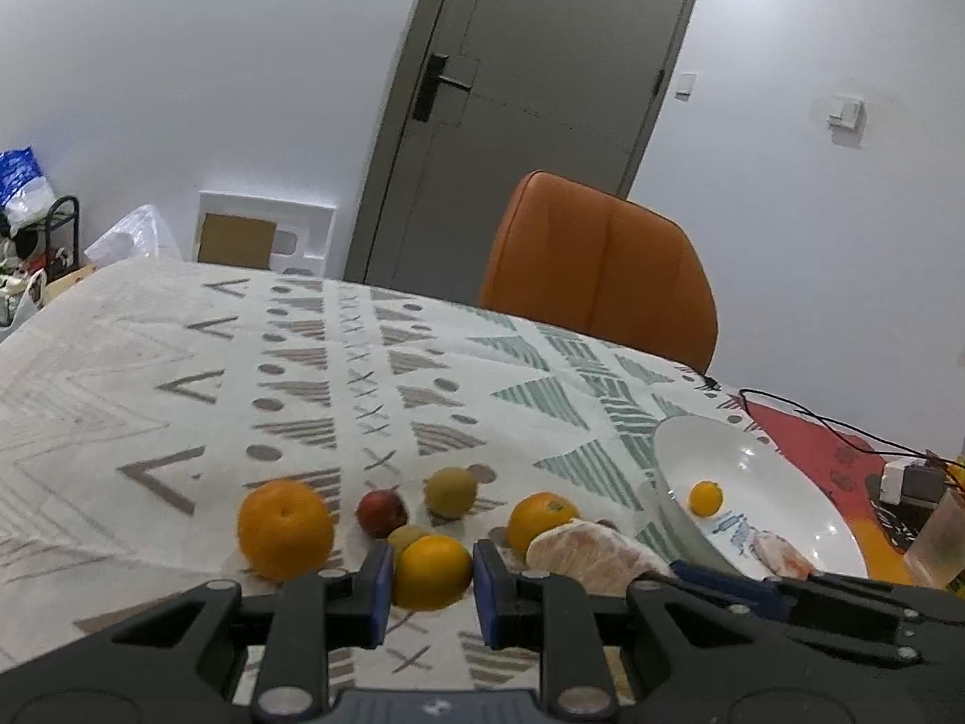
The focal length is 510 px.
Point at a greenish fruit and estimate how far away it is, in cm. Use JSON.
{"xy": [452, 492], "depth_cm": 25.7}
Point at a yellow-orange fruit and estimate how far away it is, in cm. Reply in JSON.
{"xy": [432, 571], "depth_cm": 13.0}
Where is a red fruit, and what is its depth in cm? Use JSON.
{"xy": [381, 513], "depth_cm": 23.3}
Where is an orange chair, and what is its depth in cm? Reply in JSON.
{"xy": [599, 268], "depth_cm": 79.9}
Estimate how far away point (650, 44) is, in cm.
127.2
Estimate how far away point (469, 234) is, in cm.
164.4
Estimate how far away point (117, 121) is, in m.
1.19
